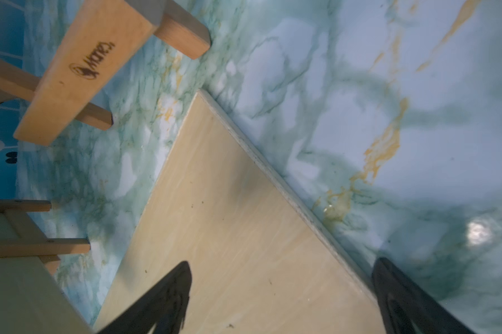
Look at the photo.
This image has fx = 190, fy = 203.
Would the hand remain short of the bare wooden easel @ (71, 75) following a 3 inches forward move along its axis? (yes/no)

no

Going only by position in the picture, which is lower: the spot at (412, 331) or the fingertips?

the spot at (412, 331)

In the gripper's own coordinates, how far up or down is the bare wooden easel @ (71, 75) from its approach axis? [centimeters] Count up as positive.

8.2

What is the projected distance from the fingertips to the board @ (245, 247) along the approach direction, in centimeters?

2.9

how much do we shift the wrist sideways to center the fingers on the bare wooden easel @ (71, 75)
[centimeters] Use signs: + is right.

-11.8

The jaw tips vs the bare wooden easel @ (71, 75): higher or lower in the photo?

lower

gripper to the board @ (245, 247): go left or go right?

left

